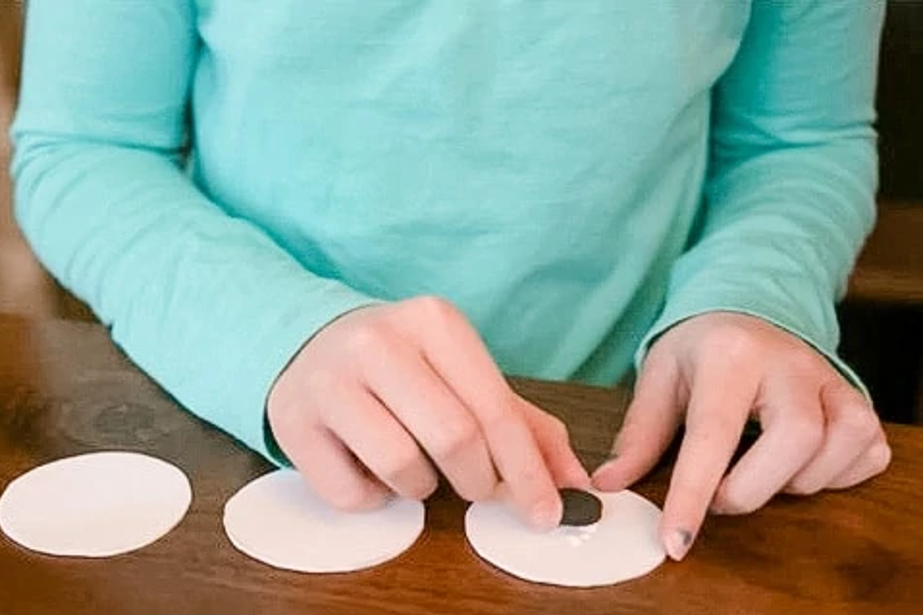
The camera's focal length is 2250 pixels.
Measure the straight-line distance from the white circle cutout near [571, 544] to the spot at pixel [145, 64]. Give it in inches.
~10.3 in
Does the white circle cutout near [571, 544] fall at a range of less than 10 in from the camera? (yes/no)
no
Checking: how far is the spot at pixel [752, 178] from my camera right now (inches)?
~34.3 in
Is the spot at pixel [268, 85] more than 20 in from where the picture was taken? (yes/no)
yes
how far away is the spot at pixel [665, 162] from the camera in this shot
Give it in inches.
~33.4 in
